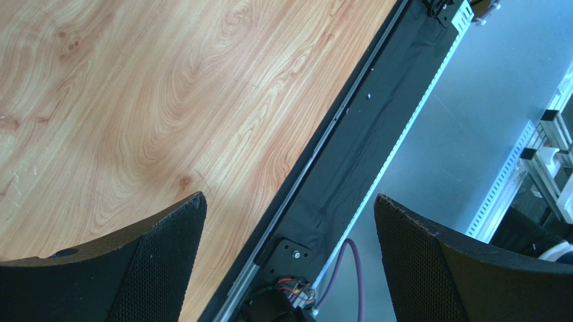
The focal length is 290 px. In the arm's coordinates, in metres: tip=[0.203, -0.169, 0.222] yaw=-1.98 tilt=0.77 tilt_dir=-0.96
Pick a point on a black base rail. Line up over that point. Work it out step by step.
Black base rail: pixel (349, 167)
Where the gripper would land: (205, 140)
Error right in the picture ≈ 0.215 m
Error up in the picture ≈ -0.057 m
Picture right, in the arm's axes = (cos(yaw), sin(yaw)) = (cos(-1.98), sin(-1.98)) = (-0.398, -0.917)
Picture up, in the arm's axes = (-sin(yaw), cos(yaw)) = (0.917, -0.398)
Move = error right × picture right + error up × picture up = 0.215 × (-0.398, -0.917) + (-0.057) × (0.917, -0.398) = (-0.138, -0.174) m
New position = tip + move = (0.203, -0.169) + (-0.138, -0.174) = (0.065, -0.343) m
Distance to move = √((-0.138)² + (-0.174)²) = 0.222 m
Lined up to begin with (within 0.02 m)? 0.222 ≥ 0.02, so no
